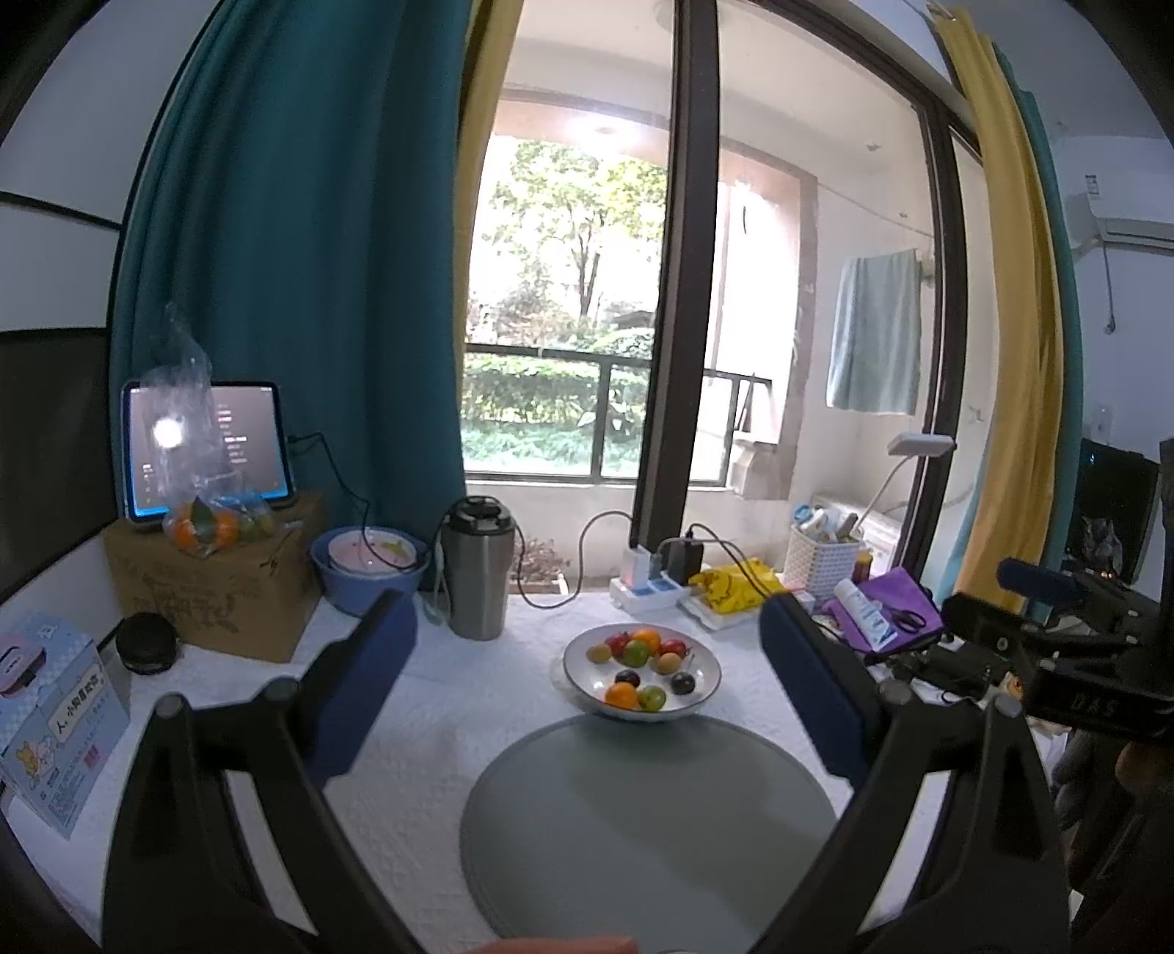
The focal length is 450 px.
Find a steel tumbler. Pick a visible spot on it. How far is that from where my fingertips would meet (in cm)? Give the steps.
Where the fingertips would meet: at (581, 591), depth ≈ 13.1 cm
Steel tumbler: at (479, 570), depth ≈ 49.8 cm
Forward = object depth − fingertip depth = 49.8 − 13.1 = 36.7 cm
Right of the fingertips ≈ -11.8 cm
Down from the fingertips ≈ 7.6 cm
Straight-line distance = √(forward² + right² + down²) = √(36.7² + (-11.8)² + 7.6²) = 39.3 cm
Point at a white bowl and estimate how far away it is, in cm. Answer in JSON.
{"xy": [701, 694], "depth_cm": 43.2}
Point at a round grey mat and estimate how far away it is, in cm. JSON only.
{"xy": [645, 821], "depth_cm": 28.1}
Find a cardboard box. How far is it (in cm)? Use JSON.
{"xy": [221, 581], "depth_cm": 34.2}
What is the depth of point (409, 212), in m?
0.425
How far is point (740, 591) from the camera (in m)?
0.594
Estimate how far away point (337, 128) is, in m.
0.403
